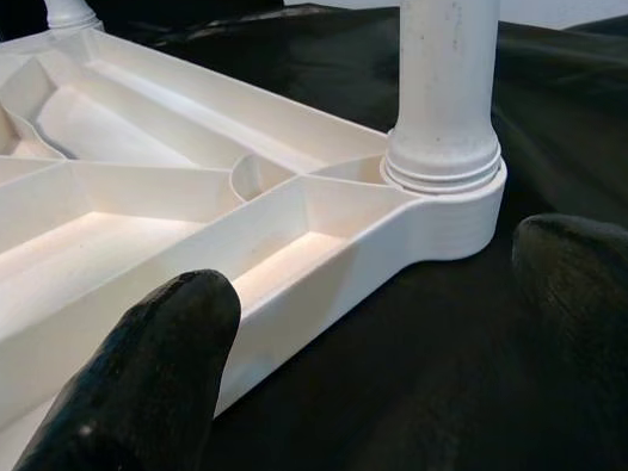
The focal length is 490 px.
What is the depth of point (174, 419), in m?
0.07
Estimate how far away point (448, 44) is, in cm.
16.1
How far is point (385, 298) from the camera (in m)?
0.19
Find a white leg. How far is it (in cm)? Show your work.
Location: (443, 152)
Opposite edges: (402, 57), (493, 60)
Size in pixels = √((493 − 402)² + (60 − 57)²) = 91 px
Real size ≈ 3.2 cm
Distance = focal length × real size ÷ size in pixels = 490 × 3.2 ÷ 91 = 17.2 cm
